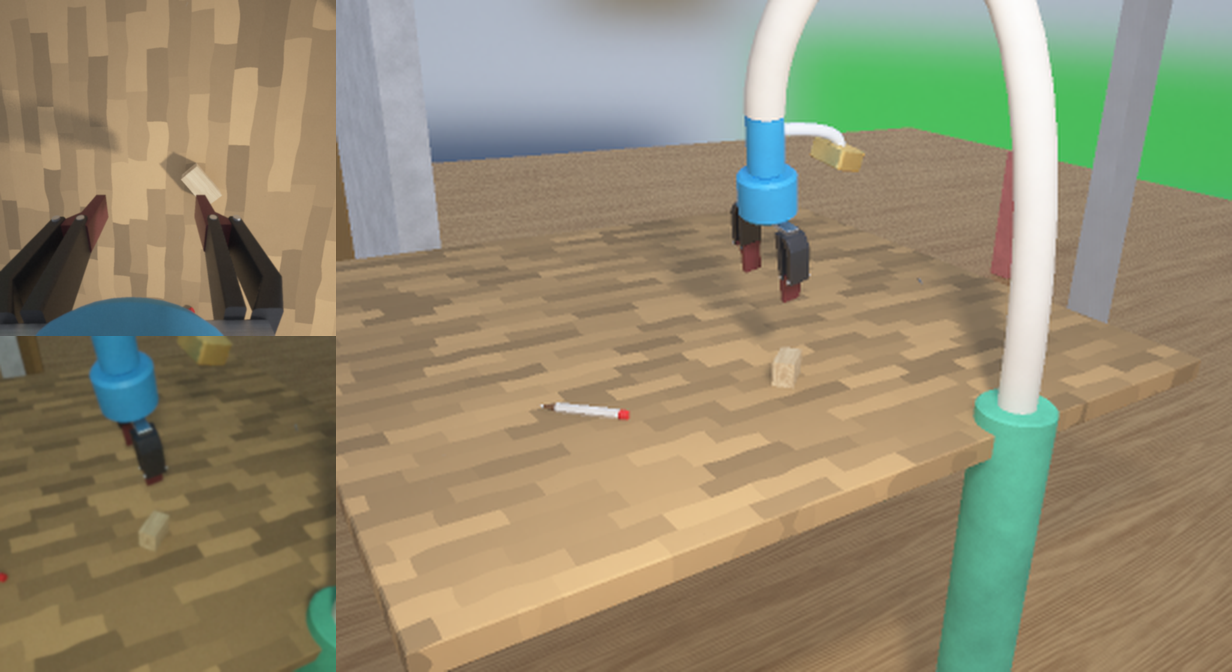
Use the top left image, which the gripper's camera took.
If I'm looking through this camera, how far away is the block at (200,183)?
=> about 219 millimetres
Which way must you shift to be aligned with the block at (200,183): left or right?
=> right
